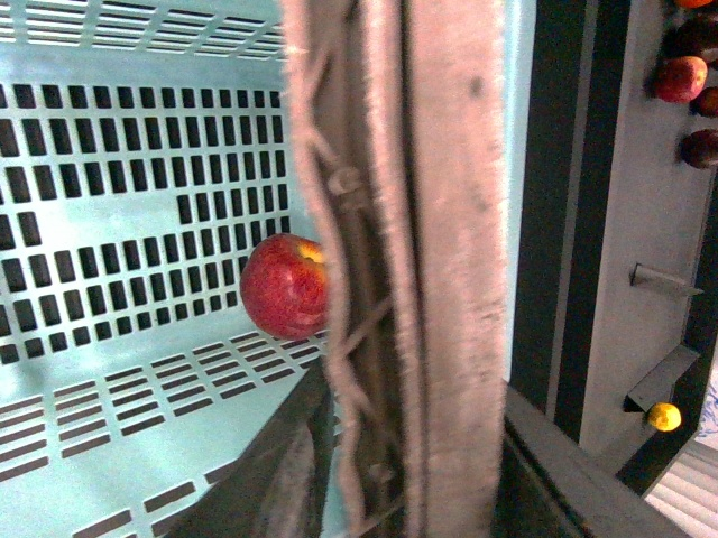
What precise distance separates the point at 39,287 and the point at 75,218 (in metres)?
0.051

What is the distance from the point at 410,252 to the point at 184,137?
0.302 meters

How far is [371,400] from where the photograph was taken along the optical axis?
76 mm

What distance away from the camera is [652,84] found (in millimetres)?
807

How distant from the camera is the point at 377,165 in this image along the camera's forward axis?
0.067 meters

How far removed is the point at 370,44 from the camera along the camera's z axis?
0.064 meters

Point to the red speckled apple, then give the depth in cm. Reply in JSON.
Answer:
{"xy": [285, 287], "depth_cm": 32.5}

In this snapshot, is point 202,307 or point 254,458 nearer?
point 254,458

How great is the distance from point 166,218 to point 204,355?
0.108 m

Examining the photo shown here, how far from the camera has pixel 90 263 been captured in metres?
0.306

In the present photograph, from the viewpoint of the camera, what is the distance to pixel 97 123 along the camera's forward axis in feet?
0.947

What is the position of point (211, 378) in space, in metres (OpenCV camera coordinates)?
(-0.105, 0.074, 0.319)

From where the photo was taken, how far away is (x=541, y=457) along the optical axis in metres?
0.067

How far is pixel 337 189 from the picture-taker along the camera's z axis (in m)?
0.072

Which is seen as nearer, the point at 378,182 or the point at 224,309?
the point at 378,182

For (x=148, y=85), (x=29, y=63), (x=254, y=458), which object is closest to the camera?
(x=254, y=458)

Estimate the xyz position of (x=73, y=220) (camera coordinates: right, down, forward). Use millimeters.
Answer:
(-188, -36, 293)

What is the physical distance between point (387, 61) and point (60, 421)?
311mm
